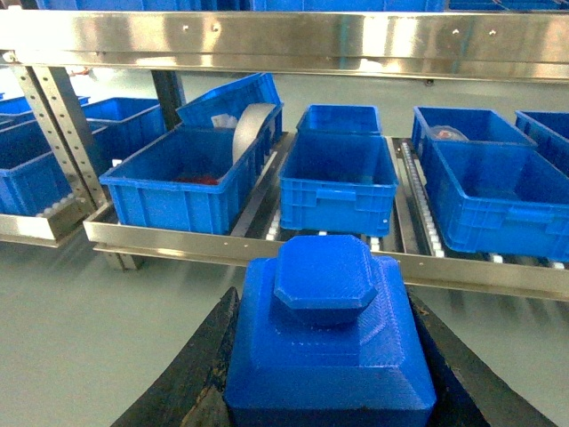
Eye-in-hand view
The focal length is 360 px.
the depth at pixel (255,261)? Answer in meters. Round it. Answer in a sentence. Seen from the camera, pixel (255,261) lies at a depth of 0.10 meters.
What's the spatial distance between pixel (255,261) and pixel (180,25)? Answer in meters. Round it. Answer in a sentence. The vector from pixel (255,261) to pixel (180,25) has a length of 0.69 meters.
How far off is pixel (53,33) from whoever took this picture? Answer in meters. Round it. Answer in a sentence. Pixel (53,33) appears at a camera distance of 0.72 meters.
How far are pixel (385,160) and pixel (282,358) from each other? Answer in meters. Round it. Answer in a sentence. Measured point to point, pixel (385,160) and pixel (282,358) are 1.11 meters apart.
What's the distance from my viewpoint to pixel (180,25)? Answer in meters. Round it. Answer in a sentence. As far as I can tell, pixel (180,25) is 0.65 meters from the camera.
